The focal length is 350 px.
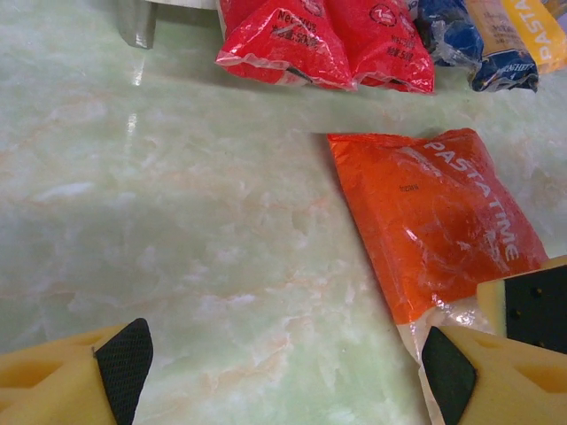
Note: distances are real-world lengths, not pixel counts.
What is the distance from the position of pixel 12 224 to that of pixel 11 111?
7.4cm

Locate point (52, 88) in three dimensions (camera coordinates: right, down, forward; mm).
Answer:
(-150, -80, 224)

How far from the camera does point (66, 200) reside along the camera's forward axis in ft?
0.663

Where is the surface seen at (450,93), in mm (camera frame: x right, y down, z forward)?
(208, -148, 431)

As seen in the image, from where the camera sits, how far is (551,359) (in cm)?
6.9

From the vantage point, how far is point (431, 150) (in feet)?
1.035

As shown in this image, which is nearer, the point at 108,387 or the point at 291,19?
the point at 108,387

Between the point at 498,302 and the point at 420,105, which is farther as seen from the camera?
the point at 420,105

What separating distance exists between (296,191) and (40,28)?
0.695ft

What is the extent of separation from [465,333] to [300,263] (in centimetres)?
17.1

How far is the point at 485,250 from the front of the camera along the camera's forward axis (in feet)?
0.867

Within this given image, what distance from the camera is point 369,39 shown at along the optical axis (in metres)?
0.234

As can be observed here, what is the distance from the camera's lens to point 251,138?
0.276 m

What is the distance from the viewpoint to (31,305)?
0.176 m

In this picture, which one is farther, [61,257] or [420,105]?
[420,105]

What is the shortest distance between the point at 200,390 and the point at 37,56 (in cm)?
23.7

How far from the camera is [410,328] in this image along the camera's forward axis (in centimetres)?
24.0

